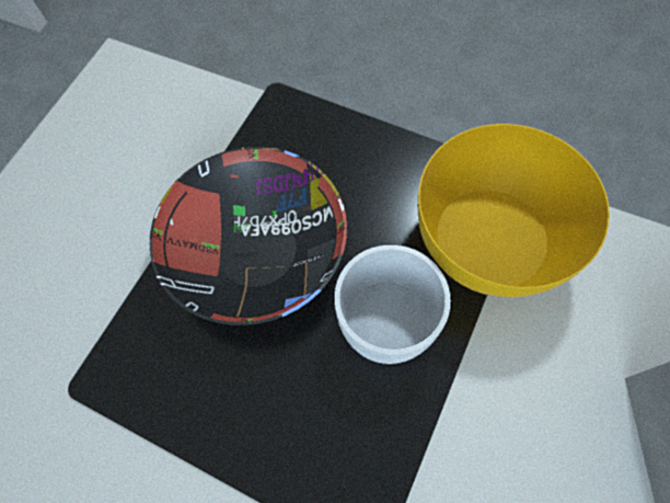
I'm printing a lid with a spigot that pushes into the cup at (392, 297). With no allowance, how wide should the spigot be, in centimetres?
8.3 centimetres

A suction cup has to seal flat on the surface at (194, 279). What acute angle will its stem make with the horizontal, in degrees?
51°

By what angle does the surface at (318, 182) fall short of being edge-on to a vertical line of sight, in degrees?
37°

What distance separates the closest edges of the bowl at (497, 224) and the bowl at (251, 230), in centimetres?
6.3 centimetres

